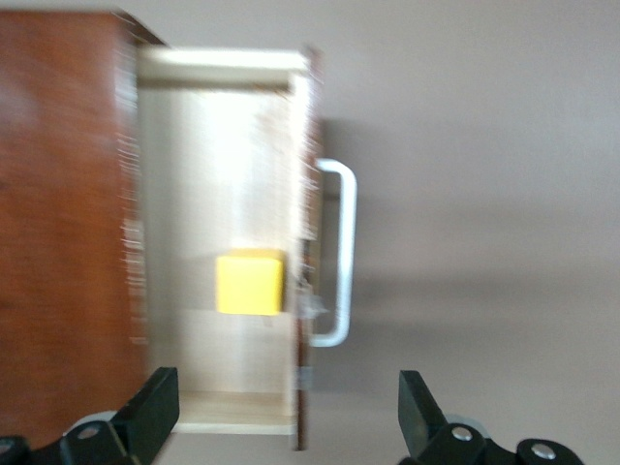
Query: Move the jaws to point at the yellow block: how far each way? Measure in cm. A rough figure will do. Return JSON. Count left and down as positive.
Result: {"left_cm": 4, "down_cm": -2}
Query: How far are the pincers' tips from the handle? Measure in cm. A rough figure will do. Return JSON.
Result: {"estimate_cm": 23}
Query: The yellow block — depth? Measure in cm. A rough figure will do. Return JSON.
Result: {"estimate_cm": 31}
